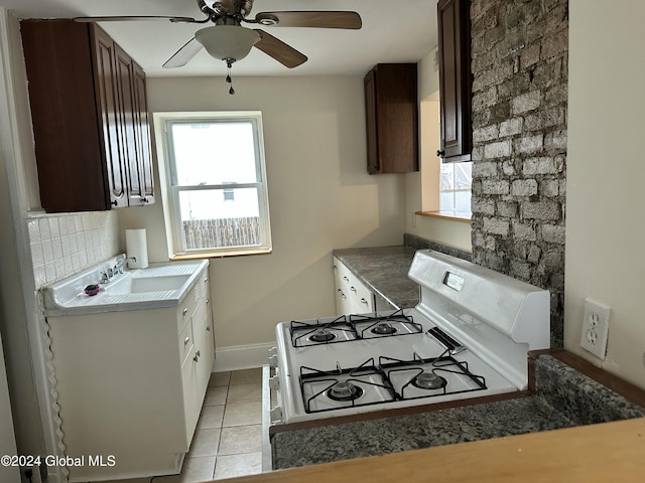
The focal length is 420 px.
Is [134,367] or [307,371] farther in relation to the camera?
[134,367]

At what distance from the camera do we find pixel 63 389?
2.20m

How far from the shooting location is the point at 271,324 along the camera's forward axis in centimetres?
366

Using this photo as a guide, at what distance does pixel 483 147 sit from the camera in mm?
1636

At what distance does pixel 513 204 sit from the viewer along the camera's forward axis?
1443 mm

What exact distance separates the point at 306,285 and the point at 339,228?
0.57 meters

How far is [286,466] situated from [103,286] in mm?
2186

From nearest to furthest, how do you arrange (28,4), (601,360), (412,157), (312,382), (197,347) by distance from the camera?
(601,360) → (312,382) → (28,4) → (197,347) → (412,157)

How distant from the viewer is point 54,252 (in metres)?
2.29

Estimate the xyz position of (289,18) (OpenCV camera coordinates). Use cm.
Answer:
(-13, -91, 171)

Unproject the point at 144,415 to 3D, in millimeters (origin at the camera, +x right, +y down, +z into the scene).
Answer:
(-956, 934, 2252)

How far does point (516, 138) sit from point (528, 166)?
120 millimetres

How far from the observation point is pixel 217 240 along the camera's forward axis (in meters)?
3.68

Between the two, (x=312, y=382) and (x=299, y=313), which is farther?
(x=299, y=313)

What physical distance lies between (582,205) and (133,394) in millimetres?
2231

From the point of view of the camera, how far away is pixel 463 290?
1.38 m

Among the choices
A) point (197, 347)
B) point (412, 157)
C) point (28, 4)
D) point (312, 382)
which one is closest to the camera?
point (312, 382)

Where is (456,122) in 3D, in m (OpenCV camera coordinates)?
(0.58, -0.52, 1.81)

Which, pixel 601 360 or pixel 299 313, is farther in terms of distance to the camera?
pixel 299 313

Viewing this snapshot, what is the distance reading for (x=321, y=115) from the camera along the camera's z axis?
3520mm

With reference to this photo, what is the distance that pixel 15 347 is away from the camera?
2.11 meters

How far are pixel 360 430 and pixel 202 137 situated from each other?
3071 millimetres

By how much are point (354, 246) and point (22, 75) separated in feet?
8.37
